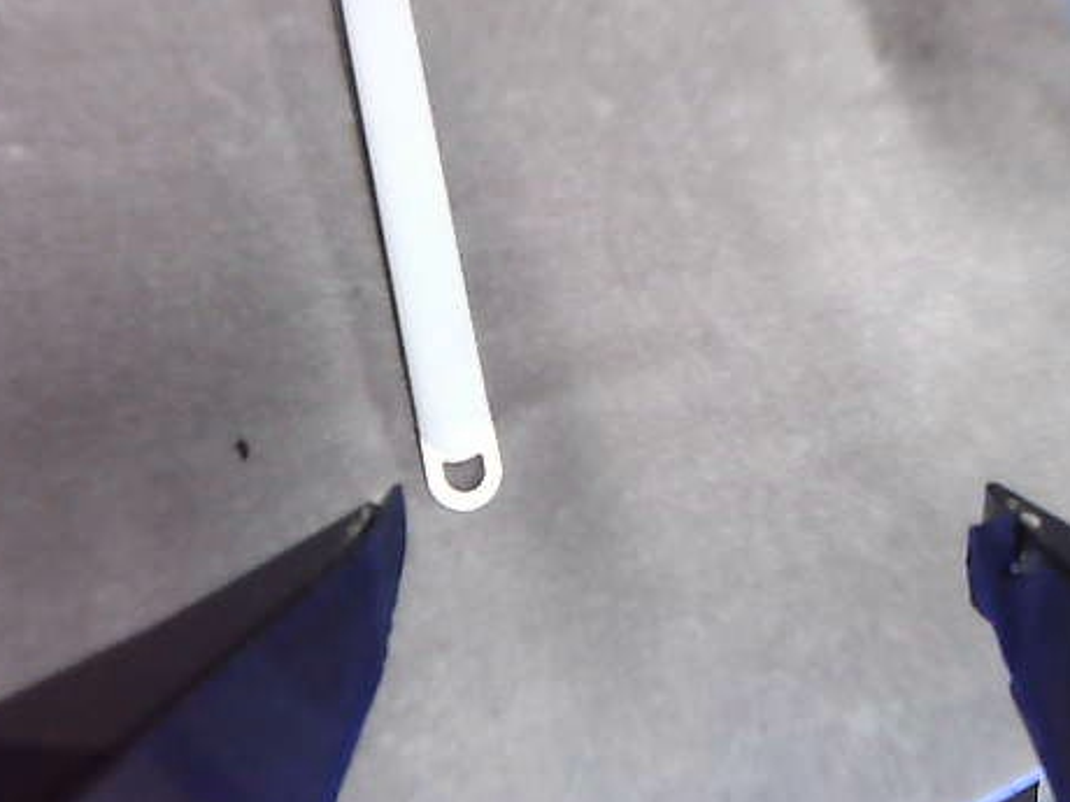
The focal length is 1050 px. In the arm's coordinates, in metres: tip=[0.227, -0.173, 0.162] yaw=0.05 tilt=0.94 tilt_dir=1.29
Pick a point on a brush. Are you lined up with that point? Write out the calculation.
Brush: at (408, 217)
Spot straight below the gripper: (440, 709)
Offset right in the picture ~ -0.027 m
Offset up in the picture ~ 0.121 m
Picture right, in the arm's axes = (cos(yaw), sin(yaw)) = (cos(0.05), sin(0.05)) = (0.999, 0.050)
Picture up, in the arm's axes = (-sin(yaw), cos(yaw)) = (-0.050, 0.999)
Move = offset right * picture right + offset up * picture up = -0.027 * (0.999, 0.050) + 0.121 * (-0.050, 0.999) = (-0.033, 0.120) m
New position = tip + move = (0.227, -0.173) + (-0.033, 0.120) = (0.194, -0.053) m
Length of the move = sqrt((-0.033)**2 + 0.120**2) = 0.124 m
Lined up (within 0.02 m)? 0.124 >= 0.02, so no
